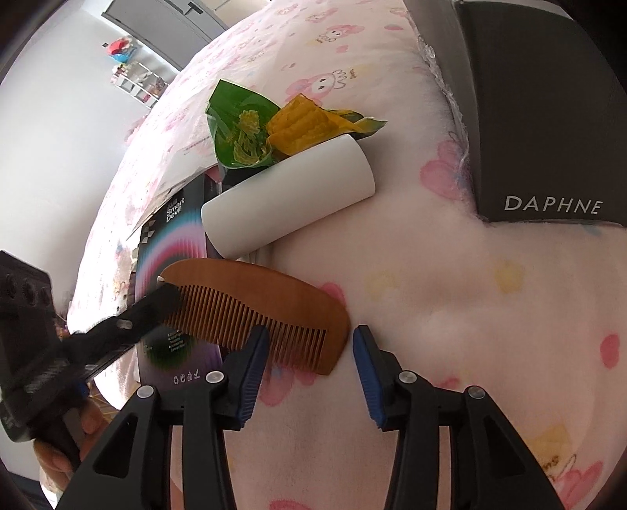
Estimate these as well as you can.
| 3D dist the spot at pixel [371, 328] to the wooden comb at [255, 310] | 6.0 centimeters |
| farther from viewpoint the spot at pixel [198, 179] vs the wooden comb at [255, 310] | The spot at pixel [198, 179] |
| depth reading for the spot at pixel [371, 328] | 11.2 centimeters |
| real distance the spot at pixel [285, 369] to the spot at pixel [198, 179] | 18.4 centimeters |
